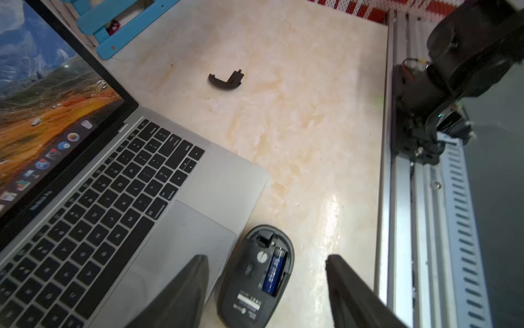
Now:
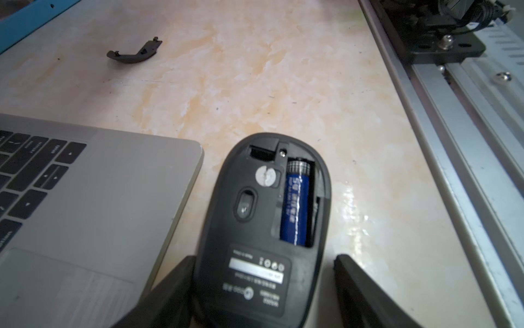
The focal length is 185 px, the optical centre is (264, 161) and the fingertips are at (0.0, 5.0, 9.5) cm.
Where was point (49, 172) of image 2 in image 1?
[186, 162]
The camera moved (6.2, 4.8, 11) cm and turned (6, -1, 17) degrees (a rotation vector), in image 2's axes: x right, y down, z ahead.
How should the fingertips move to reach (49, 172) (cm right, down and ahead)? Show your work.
Match in image 1: (186, 162)
Lens distortion: small
With the camera's turn undone = (186, 162) rotated by (-6, 1, -17) degrees = (195, 204)
Parallax in x = 195 - 49 = 146 px
Pixels from centre = 195 - 264 = -69 px
Depth = (focal length × move right - pixels from centre × move ahead) / parallax = (185 × 6.2 - (-69) × 11) / 146 = (1147 - (-759)) / 146 = 1906 / 146 = 13.1 cm
Right of the camera ≈ -15.4 cm
Down from the camera ≈ 0.8 cm
Offset = (right, down, depth) - fingertips = (-15.4, 0.8, 13.1) - (0.0, 5.0, 9.5) = (-15.4, -4.2, 3.6) cm
Is that point where the fingertips would close? no
